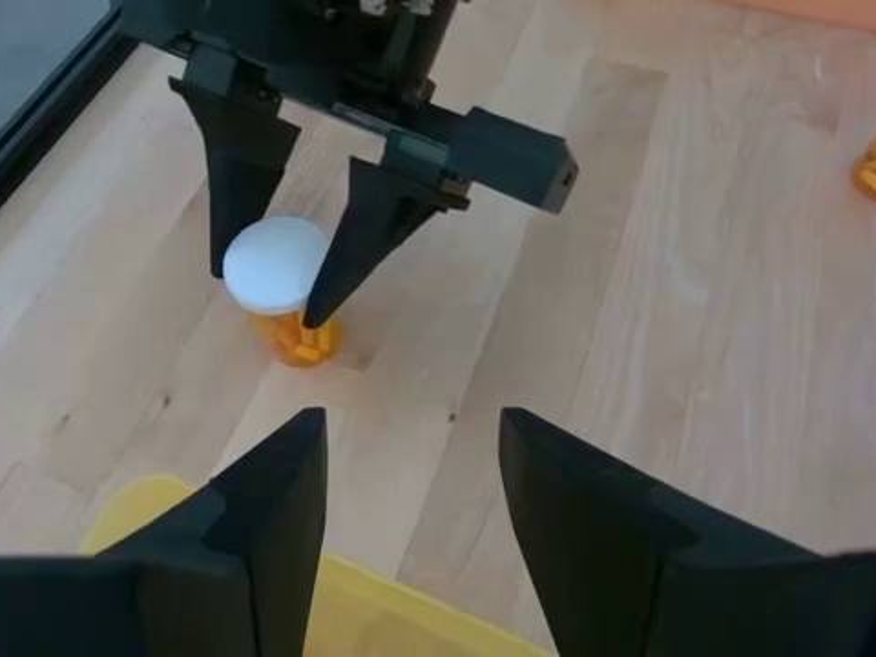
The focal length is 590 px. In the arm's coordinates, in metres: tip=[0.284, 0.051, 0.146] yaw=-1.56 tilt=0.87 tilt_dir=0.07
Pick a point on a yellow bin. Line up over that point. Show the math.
Yellow bin: at (371, 619)
Going straight down, the gripper lands at: (415, 565)
Offset right in the picture ≈ -0.018 m
Offset up in the picture ≈ -0.020 m
Picture right, in the arm's axes = (cos(yaw), sin(yaw)) = (cos(-1.56), sin(-1.56)) = (0.011, -1.000)
Picture up, in the arm's axes = (-sin(yaw), cos(yaw)) = (1.000, 0.011)
Move = offset right · picture right + offset up · picture up = -0.018 · (0.011, -1.000) + (-0.020) · (1.000, 0.011) = (-0.020, 0.018) m
Target = tip + move = (0.284, 0.051) + (-0.020, 0.018) = (0.264, 0.069) m
Distance to move = √((-0.020)² + 0.018²) = 0.027 m
Lined up before the move (within 0.02 m)? 0.027 ≥ 0.02, so no
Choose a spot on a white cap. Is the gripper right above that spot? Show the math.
White cap: at (274, 256)
Going straight down, the gripper lands at: (415, 565)
Offset right in the picture ≈ -0.053 m
Offset up in the picture ≈ 0.108 m
Picture right, in the arm's axes = (cos(yaw), sin(yaw)) = (cos(-1.56), sin(-1.56)) = (0.011, -1.000)
Picture up, in the arm's axes = (-sin(yaw), cos(yaw)) = (1.000, 0.011)
Move = offset right · picture right + offset up · picture up = -0.053 · (0.011, -1.000) + 0.108 · (1.000, 0.011) = (0.107, 0.054) m
Target = tip + move = (0.284, 0.051) + (0.107, 0.054) = (0.391, 0.105) m
Distance to move = √(0.107² + 0.054²) = 0.120 m
Lined up (within 0.02 m)? 0.120 ≥ 0.02, so no
